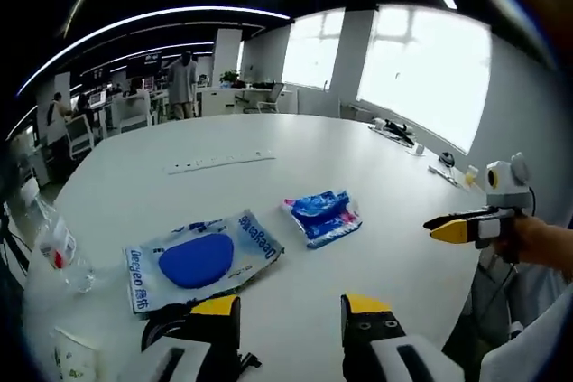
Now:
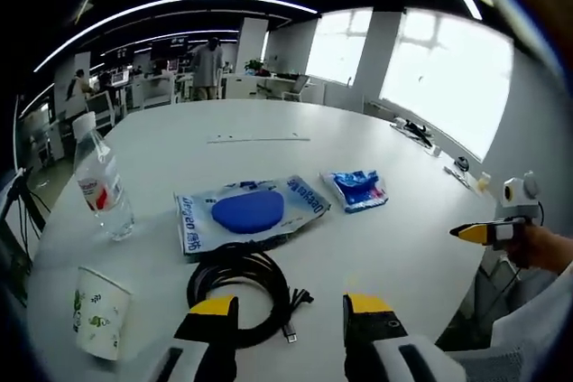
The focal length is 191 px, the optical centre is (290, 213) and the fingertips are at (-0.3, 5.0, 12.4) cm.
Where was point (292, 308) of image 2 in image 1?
[241, 370]
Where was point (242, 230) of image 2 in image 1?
[188, 285]
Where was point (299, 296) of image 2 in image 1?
[245, 359]
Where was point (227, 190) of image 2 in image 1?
[175, 235]
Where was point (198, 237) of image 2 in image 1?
[146, 294]
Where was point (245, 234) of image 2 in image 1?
[192, 289]
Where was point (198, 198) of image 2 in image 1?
[146, 248]
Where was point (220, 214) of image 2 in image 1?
[167, 267]
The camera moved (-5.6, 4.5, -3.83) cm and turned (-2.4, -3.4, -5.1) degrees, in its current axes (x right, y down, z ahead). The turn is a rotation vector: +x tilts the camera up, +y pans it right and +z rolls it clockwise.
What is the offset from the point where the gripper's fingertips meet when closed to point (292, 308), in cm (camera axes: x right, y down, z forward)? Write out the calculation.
Same point in image 1: (241, 370)
Lens distortion: too large to triangulate
Depth: about 17.7 cm
Right of the camera: about 0.2 cm
Down from the camera: about 9.7 cm
From the fingertips = (right, down, depth) - fingertips = (0.2, 9.7, 17.7) - (-0.3, 5.0, 12.4) = (0.5, 4.7, 5.3) cm
Would the fingertips close on that exact spot? no
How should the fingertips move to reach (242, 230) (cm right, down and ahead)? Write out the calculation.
Same point in image 1: (188, 285)
Lens distortion: too large to triangulate
Depth: about 24.0 cm
Right of the camera: about -6.3 cm
Down from the camera: about 2.3 cm
From the fingertips = (right, down, depth) - fingertips = (-6.3, 2.3, 24.0) - (-0.3, 5.0, 12.4) = (-6.0, -2.7, 11.6) cm
Would the fingertips close on that exact spot? no
